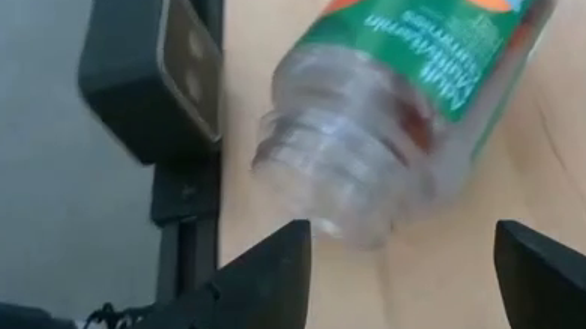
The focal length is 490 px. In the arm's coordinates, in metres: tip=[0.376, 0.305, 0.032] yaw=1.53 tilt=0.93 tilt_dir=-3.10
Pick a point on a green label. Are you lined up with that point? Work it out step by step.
Green label: pixel (428, 9)
Spot straight below the gripper: (414, 299)
Gap right in the picture: about 0.009 m
Gap up in the picture: about 0.061 m
Picture right, in the arm's axes = (cos(yaw), sin(yaw)) = (cos(1.53), sin(1.53)) = (0.041, 0.999)
Picture up, in the arm's axes = (-sin(yaw), cos(yaw)) = (-0.999, 0.041)
Move = gap right * picture right + gap up * picture up = 0.009 * (0.041, 0.999) + 0.061 * (-0.999, 0.041) = (-0.061, 0.011) m
Goal = tip + move = (0.376, 0.305) + (-0.061, 0.011) = (0.315, 0.316) m
Distance to move = sqrt((-0.061)^2 + 0.011^2) = 0.062 m
Lined up (within 0.02 m)? 0.062 >= 0.02, so no
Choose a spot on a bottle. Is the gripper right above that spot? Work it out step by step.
Bottle: pixel (398, 74)
Spot straight below the gripper: (414, 299)
Gap right in the picture: about -0.001 m
Gap up in the picture: about 0.041 m
Picture right, in the arm's axes = (cos(yaw), sin(yaw)) = (cos(1.53), sin(1.53)) = (0.041, 0.999)
Picture up, in the arm's axes = (-sin(yaw), cos(yaw)) = (-0.999, 0.041)
Move = gap right * picture right + gap up * picture up = -0.001 * (0.041, 0.999) + 0.041 * (-0.999, 0.041) = (-0.041, 0.001) m
Goal = tip + move = (0.376, 0.305) + (-0.041, 0.001) = (0.335, 0.306) m
Distance to move = sqrt((-0.041)^2 + 0.001^2) = 0.041 m
Lined up (within 0.02 m)? 0.041 >= 0.02, so no
